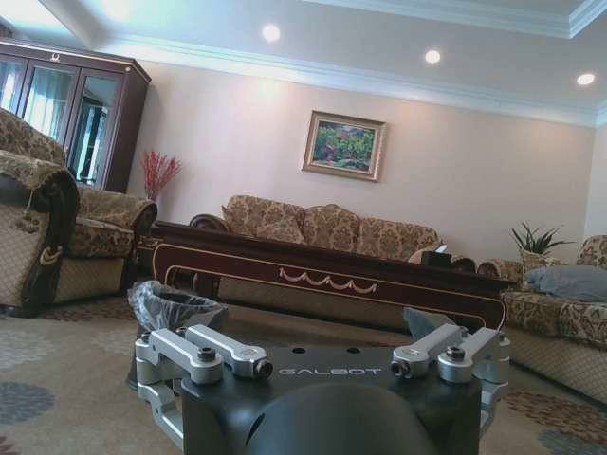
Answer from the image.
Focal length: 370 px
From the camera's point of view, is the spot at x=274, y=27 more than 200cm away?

yes

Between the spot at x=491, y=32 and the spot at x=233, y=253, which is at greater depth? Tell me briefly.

I'd go with the spot at x=491, y=32.

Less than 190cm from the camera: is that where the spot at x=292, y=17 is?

no

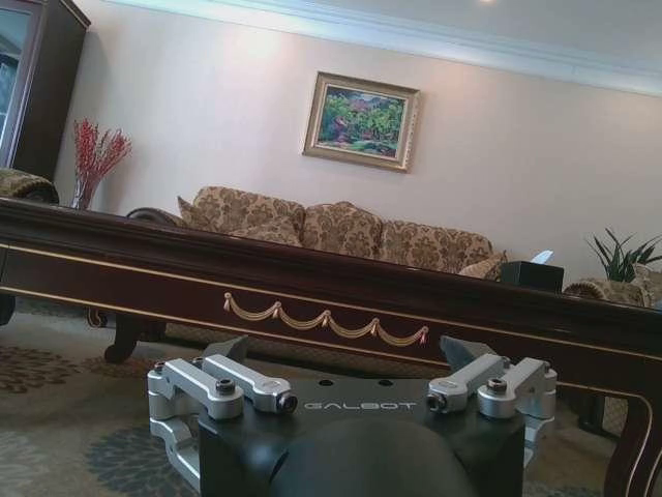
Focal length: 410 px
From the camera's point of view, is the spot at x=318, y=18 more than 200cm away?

yes

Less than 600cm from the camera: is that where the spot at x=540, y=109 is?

yes

